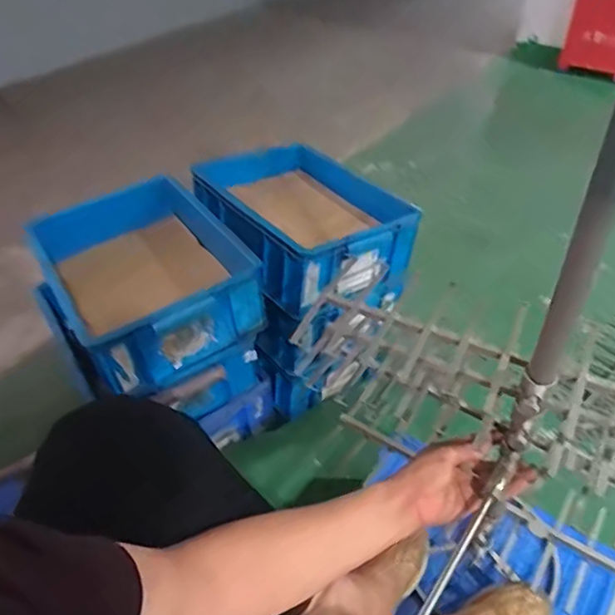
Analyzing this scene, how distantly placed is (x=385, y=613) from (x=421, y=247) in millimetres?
1578

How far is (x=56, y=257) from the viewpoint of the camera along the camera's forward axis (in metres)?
1.158

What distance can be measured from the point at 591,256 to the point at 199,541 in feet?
1.292

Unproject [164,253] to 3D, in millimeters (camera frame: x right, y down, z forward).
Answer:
(-410, -155, 1508)

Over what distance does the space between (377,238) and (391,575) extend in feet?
1.835

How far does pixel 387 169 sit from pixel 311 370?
4.349 feet

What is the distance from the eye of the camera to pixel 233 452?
1.176m

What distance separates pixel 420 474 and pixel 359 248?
1.669 feet

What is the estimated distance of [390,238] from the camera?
1014 mm

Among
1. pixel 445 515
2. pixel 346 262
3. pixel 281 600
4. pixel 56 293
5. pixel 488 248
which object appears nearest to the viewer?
pixel 281 600

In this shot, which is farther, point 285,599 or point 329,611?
point 329,611

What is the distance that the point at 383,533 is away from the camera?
0.521m

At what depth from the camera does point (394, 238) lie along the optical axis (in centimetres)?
103.0

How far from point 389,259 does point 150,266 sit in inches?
29.61

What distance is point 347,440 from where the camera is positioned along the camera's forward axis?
3.699ft

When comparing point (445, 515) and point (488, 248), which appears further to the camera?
point (488, 248)

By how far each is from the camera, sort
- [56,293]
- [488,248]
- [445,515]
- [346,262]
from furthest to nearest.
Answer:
[488,248] → [56,293] → [346,262] → [445,515]

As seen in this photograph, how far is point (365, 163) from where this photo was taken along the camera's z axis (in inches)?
85.30

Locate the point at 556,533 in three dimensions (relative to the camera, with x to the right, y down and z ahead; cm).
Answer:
(33.7, 30.7, 70.3)

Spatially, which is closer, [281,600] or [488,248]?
[281,600]

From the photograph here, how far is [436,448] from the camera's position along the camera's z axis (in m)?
0.576

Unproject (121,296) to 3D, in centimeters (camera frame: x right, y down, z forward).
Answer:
(-52.2, -3.2, 147.4)

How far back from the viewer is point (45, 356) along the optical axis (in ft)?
4.103
